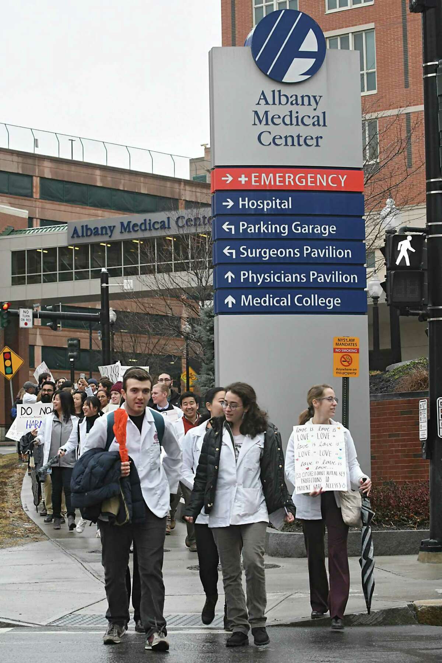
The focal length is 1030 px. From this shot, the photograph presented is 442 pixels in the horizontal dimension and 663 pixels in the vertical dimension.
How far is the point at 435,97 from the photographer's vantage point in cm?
1192

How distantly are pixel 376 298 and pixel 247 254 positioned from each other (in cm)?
1406

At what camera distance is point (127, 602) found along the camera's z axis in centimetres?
783

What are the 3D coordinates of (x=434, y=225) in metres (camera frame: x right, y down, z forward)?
(2.44, -1.21, 11.85)

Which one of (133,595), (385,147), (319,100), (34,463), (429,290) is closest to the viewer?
(133,595)

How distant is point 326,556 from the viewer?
12242 mm

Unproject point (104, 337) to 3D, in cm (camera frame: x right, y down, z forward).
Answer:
(-337, 17, 2991)

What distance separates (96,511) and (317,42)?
31.3 ft

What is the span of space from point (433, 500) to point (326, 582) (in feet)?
10.4

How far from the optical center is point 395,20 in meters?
46.7

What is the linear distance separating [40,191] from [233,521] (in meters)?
72.9

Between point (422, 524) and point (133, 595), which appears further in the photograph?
point (422, 524)

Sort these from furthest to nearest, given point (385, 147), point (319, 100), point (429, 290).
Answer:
point (385, 147) → point (319, 100) → point (429, 290)

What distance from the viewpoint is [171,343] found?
5862 centimetres

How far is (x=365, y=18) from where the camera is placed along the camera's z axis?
47.5m

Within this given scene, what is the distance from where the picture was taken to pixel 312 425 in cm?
867

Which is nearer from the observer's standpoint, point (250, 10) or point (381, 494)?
point (381, 494)

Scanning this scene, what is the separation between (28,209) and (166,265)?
125ft

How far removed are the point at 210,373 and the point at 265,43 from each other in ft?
43.7

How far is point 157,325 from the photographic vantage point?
4253 centimetres

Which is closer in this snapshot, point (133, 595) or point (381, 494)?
point (133, 595)

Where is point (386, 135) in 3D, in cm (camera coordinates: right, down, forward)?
(604, -715, 3778)

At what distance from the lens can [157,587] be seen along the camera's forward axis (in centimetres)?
753
